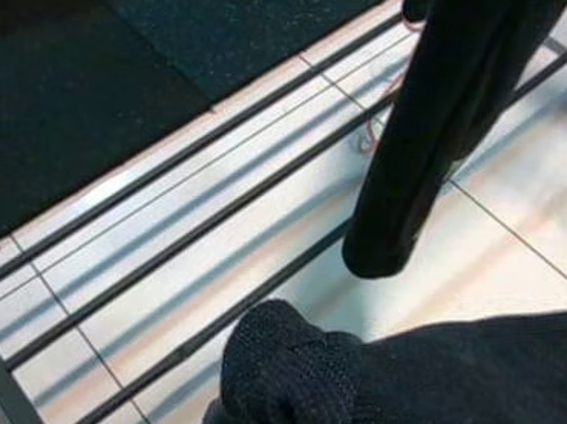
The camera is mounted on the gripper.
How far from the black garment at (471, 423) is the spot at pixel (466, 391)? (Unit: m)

0.008

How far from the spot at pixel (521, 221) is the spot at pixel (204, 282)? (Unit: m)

0.479

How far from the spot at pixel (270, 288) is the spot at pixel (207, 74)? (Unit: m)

0.452

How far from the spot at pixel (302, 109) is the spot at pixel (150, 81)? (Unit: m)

0.254

